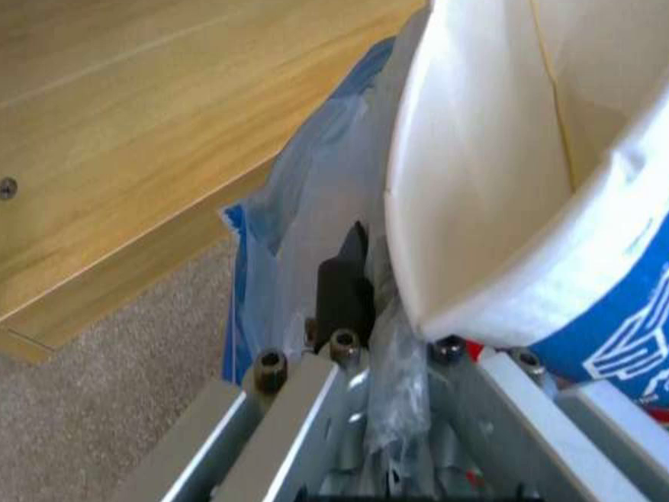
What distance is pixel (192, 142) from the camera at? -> Along the camera's viewing axis, pixel (192, 142) is 32.6 centimetres out.
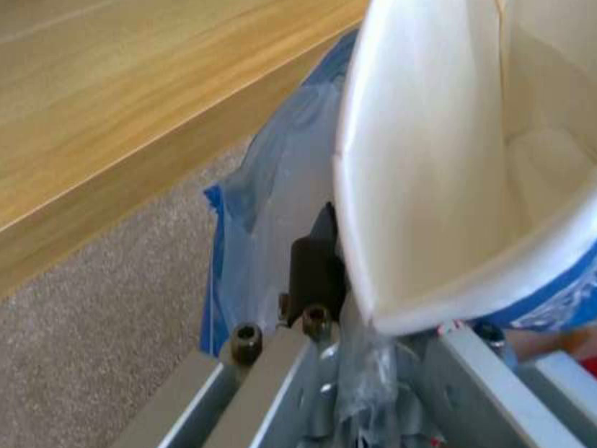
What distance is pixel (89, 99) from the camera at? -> Along the camera's viewing axis, pixel (89, 99) is 32.6 centimetres out.
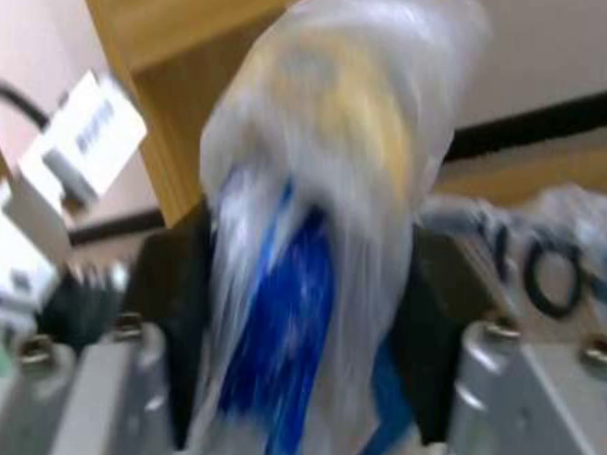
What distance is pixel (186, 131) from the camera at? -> Along the camera's viewing axis, pixel (186, 131) is 35.0 centimetres out.
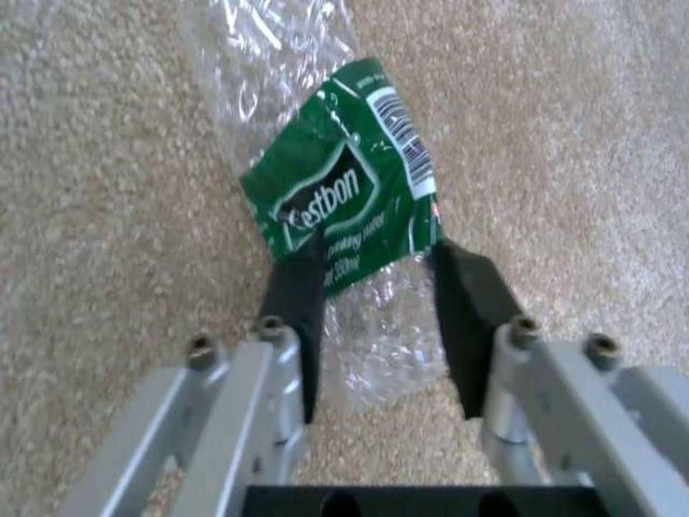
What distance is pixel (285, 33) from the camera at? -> Along the camera's viewing axis, pixel (285, 33) is 16.2 centimetres out.
